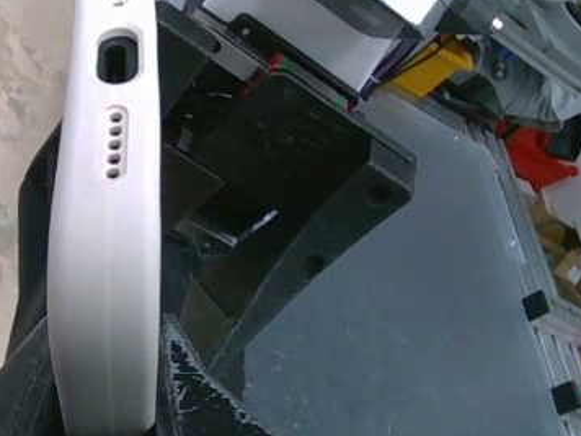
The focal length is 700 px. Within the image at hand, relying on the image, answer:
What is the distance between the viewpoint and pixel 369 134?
23.1 cm

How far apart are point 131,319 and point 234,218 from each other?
19.4cm

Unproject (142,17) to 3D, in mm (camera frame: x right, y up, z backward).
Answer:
(-20, 27, -93)

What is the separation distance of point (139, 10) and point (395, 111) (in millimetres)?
874

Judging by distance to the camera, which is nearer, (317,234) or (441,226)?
(317,234)

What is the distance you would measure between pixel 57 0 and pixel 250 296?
19.54 inches

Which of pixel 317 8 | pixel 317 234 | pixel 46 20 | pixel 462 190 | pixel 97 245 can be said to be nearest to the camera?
pixel 97 245

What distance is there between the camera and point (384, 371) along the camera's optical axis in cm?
63.8

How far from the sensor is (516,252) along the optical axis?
37.26 inches

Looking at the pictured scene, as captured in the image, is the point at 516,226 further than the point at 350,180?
Yes

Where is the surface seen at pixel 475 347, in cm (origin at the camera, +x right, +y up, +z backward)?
(18.3, -13.1, -76.3)

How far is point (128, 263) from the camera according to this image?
2.87 inches

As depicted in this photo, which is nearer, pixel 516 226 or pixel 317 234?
pixel 317 234

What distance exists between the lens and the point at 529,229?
983mm

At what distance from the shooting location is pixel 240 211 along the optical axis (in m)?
0.265

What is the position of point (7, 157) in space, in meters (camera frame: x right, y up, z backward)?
(-0.208, 0.045, -0.490)

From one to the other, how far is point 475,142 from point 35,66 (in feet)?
2.251

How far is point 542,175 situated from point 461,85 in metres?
2.240

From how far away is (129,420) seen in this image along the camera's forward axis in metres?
0.085

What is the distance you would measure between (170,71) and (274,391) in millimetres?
377

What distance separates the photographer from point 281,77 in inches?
8.55

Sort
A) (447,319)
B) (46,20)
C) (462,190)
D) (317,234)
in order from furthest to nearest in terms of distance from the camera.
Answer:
(462,190) → (447,319) → (46,20) → (317,234)

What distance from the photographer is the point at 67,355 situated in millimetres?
76
